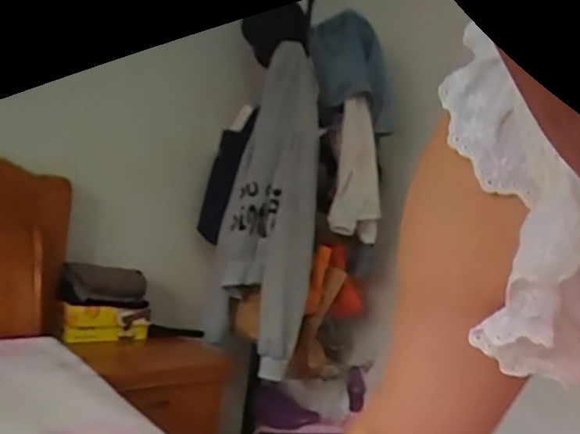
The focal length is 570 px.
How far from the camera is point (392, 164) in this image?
180.9cm

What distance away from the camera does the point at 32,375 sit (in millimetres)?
1313

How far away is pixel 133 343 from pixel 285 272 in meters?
0.584

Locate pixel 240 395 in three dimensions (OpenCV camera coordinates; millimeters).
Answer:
(-166, 596, 1900)

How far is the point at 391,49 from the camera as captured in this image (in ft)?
5.882

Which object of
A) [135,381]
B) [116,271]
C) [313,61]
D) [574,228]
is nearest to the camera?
[574,228]

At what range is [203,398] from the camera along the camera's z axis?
1.708m

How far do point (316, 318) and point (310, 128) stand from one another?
0.600 meters

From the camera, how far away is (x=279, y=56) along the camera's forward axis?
1.608 m

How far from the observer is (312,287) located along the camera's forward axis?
1737mm

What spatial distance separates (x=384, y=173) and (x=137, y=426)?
1072 mm

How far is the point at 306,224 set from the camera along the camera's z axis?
164.9 cm

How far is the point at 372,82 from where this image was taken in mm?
1743

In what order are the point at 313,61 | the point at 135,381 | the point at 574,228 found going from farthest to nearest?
the point at 313,61 → the point at 135,381 → the point at 574,228

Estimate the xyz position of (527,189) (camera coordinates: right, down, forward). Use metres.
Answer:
(0.103, -0.012, 0.247)

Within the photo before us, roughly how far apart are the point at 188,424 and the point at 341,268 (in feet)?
2.169

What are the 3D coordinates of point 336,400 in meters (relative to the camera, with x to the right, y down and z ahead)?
(0.179, 0.706, 2.192)

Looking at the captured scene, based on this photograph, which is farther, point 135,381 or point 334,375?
point 334,375

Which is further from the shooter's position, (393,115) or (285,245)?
(393,115)

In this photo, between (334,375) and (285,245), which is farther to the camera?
(334,375)

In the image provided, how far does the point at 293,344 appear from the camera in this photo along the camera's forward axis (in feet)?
5.473

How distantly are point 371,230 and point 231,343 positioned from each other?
59.4 cm

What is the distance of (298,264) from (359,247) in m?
0.316
